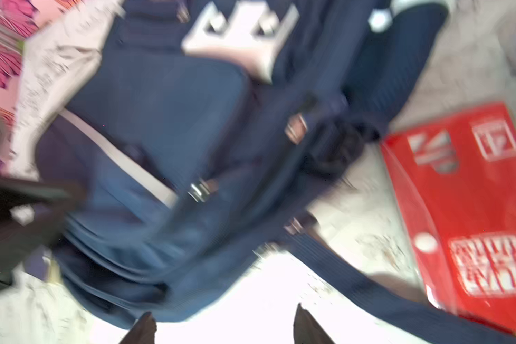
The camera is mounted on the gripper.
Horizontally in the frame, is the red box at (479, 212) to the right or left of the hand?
right

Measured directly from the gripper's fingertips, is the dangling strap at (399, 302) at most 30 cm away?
yep

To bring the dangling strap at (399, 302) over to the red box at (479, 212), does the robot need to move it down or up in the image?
up

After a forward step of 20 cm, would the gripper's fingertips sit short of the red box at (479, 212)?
nope

